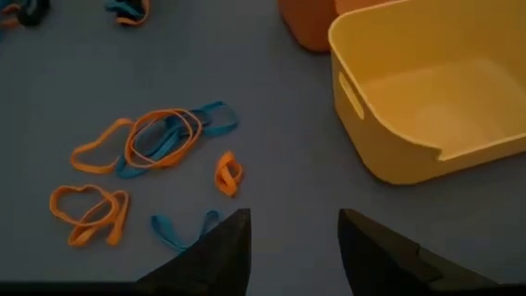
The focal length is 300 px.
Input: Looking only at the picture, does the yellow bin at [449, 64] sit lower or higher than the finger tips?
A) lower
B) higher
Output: B
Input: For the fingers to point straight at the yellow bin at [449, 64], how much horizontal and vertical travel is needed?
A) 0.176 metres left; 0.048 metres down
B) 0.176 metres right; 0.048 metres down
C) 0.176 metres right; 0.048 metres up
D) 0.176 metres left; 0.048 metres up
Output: C
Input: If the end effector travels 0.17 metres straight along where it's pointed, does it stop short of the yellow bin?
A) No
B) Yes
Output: B
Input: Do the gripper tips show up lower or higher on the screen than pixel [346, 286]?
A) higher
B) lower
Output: A
